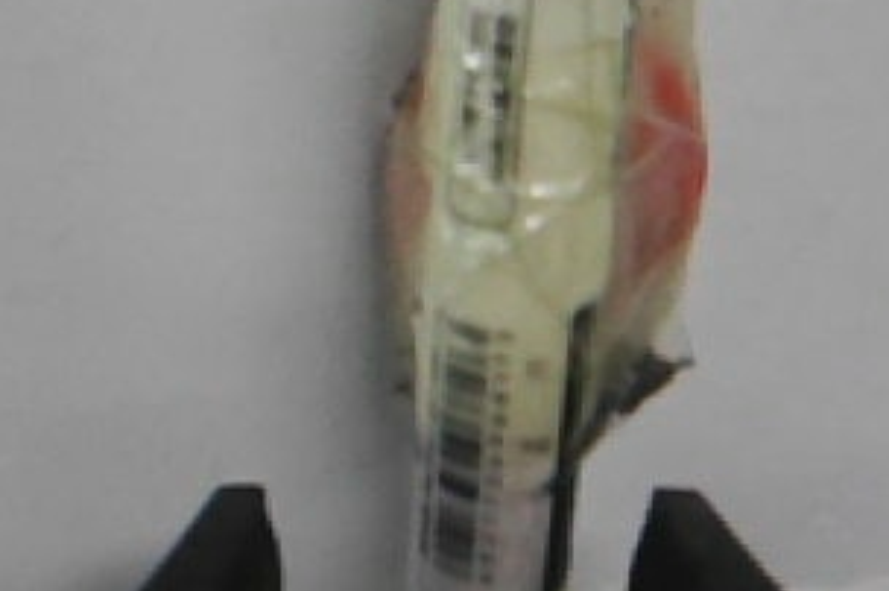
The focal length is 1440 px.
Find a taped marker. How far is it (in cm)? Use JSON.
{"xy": [530, 127], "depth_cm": 11.3}
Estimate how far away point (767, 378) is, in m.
0.149
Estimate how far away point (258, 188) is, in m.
0.137
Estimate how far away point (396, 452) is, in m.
0.147
